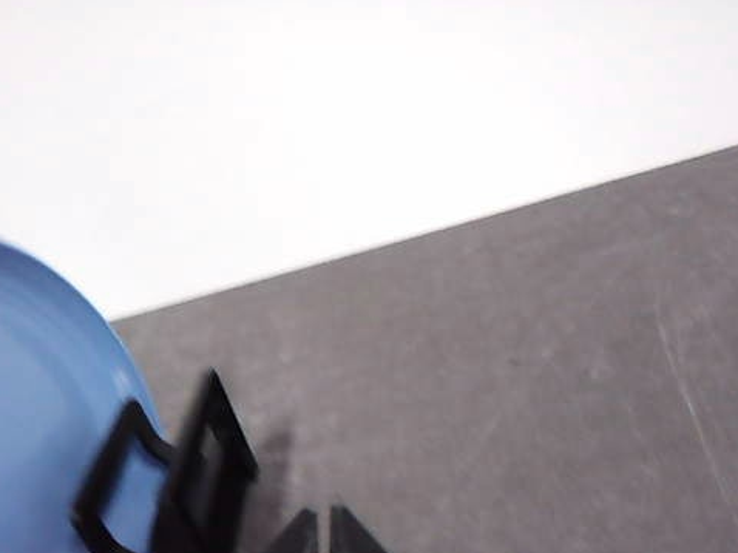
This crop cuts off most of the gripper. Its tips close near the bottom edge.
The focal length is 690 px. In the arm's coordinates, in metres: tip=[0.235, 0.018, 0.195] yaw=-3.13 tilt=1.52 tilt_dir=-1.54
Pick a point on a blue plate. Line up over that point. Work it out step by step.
Blue plate: at (0, 414)
Spot straight below the gripper: below the image
Error right in the image ≈ -0.190 m
Error up in the image ≈ 0.223 m
Image right, in the arm's axes = (cos(yaw), sin(yaw)) = (cos(-3.13), sin(-3.13)) = (-1.000, -0.012)
Image up, in the arm's axes = (-sin(yaw), cos(yaw)) = (0.012, -1.000)
Move = error right × image right + error up × image up = -0.190 × (-1.000, -0.012) + 0.223 × (0.012, -1.000) = (0.193, -0.221) m
Goal = tip + move = (0.235, 0.018) + (0.193, -0.221) = (0.428, -0.203) m
Length of the move = √(0.193² + (-0.221)²) = 0.293 m
Lined up already (within 0.02 m)? 0.293 ≥ 0.02, so no
